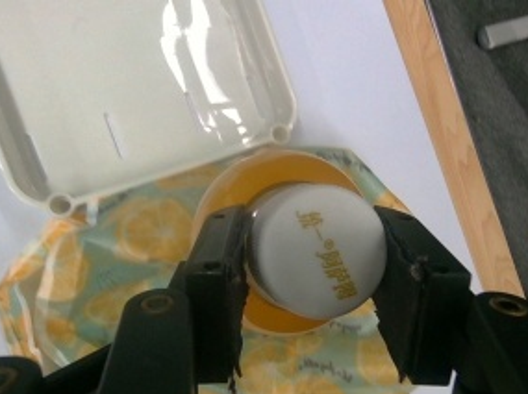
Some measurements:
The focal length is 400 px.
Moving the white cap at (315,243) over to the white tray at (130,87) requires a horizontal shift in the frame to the left.
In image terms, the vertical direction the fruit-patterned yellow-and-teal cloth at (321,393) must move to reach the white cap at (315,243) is up.
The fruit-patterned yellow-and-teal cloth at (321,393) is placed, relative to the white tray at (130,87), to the right in this shot.
